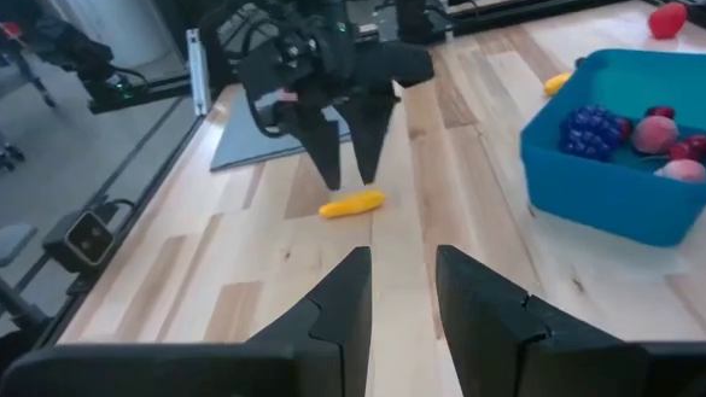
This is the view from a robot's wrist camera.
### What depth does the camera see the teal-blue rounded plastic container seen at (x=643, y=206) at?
26.1 centimeters

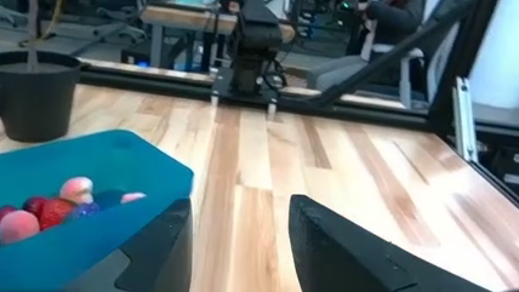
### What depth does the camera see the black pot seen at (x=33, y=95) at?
48.1 centimeters

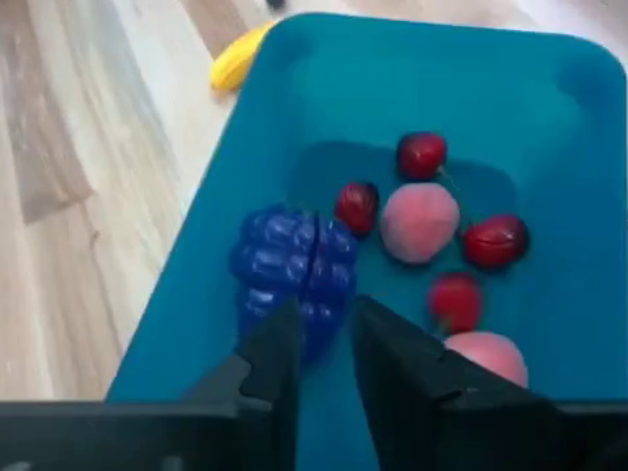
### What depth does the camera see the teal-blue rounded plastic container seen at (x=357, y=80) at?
18.8 centimeters

